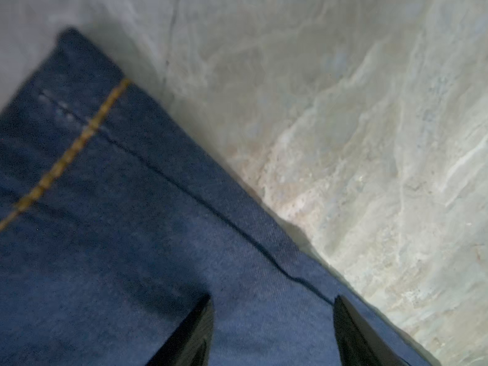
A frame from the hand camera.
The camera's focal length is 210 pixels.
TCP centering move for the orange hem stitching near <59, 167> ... left 5.9 centimetres, up 6.6 centimetres
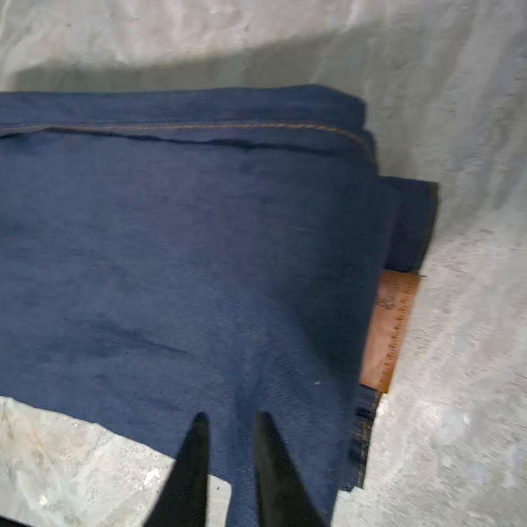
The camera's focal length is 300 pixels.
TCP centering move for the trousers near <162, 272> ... left 3.9 centimetres, up 0.0 centimetres
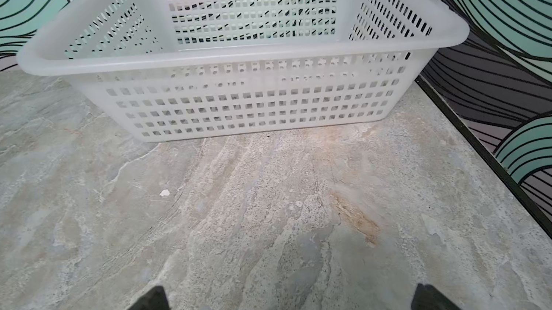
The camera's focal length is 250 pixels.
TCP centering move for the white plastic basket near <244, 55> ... left 3.0 centimetres, up 7.1 centimetres
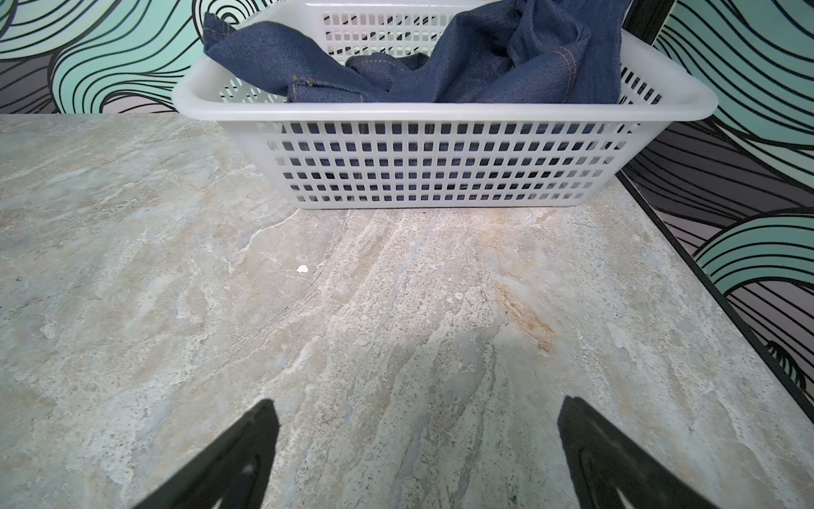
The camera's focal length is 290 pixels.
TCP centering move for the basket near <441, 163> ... right 1.9 centimetres, up 4.8 centimetres
